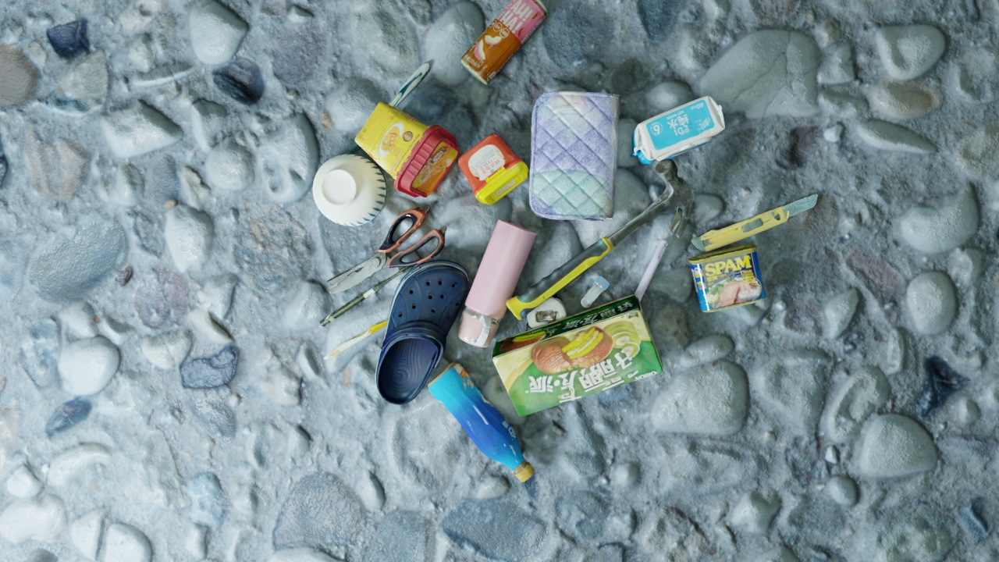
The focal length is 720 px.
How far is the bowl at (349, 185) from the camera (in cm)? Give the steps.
Edge pixels: (311, 190), (386, 190)
Actual span across the view ≈ 11.9 cm
Apparent span = 386 - 311 = 75 px
Distance = focal length · actual span / apparent span = 720 · 11.9 / 75 = 114.2 cm
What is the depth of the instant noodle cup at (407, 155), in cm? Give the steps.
Edge pixels: (366, 121), (446, 174)
Actual span across the view ≈ 15.0 cm
Apparent span = √((446 - 366)² + (174 - 121)²) = 96 px
Distance = focal length · actual span / apparent span = 720 · 15.0 / 96 = 112.5 cm
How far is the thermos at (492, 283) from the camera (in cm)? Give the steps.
Edge pixels: (517, 226), (470, 344)
Actual span across the view ≈ 19.9 cm
Apparent span = √((517 - 470)² + (344 - 226)²) = 127 px
Distance = focal length · actual span / apparent span = 720 · 19.9 / 127 = 112.8 cm
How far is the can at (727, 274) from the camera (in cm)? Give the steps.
Edge pixels: (694, 286), (760, 270)
Actual span across the view ≈ 10.3 cm
Apparent span = √((760 - 694)² + (286 - 270)²) = 68 px
Distance = focal length · actual span / apparent span = 720 · 10.3 / 68 = 109.1 cm
